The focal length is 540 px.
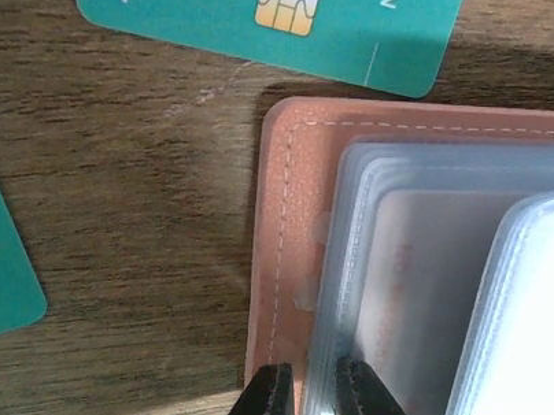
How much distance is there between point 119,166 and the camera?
3.03 inches

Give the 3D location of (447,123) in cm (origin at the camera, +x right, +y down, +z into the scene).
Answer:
(2.9, -1.4, 8.9)

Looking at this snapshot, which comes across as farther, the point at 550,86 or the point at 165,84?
the point at 550,86

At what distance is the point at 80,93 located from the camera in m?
0.071

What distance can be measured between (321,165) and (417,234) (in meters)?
0.018

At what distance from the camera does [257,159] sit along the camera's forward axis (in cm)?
8.3

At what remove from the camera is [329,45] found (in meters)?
0.078

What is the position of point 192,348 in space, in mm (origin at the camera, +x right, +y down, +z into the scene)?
(-14, 24, 94)

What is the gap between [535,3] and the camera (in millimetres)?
86

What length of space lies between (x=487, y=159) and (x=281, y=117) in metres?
0.032

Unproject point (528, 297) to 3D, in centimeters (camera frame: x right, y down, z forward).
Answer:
(3.6, 1.3, 7.6)

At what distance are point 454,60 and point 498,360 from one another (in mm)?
48

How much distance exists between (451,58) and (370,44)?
15mm

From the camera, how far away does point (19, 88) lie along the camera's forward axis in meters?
0.069

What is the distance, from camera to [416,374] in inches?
3.40

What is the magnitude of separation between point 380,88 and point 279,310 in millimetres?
40

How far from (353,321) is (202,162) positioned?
33 millimetres

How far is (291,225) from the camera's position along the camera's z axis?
0.085m

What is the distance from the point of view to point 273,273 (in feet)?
0.290
